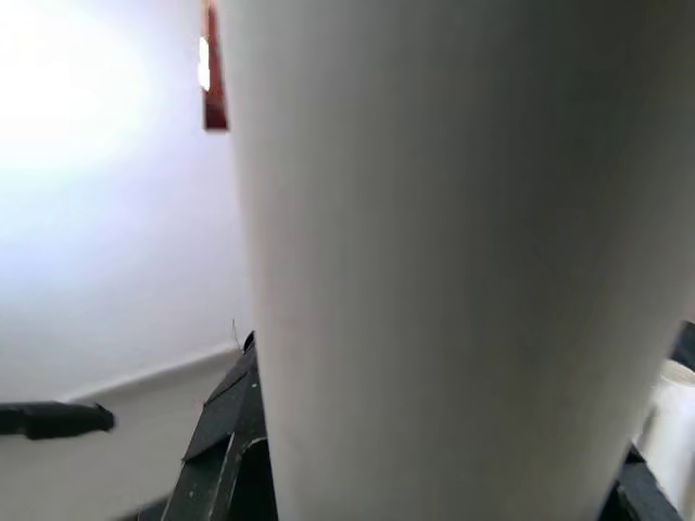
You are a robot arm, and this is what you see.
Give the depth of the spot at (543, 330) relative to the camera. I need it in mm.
It's about 50 millimetres away.
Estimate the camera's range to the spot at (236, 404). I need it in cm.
Estimated at 6.9 centimetres.
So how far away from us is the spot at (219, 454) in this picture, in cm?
Estimated at 6.3 centimetres.
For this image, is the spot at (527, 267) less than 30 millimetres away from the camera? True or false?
false
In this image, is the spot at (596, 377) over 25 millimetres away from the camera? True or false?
true
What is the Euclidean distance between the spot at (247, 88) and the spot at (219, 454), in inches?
Roughly 2.0 inches.
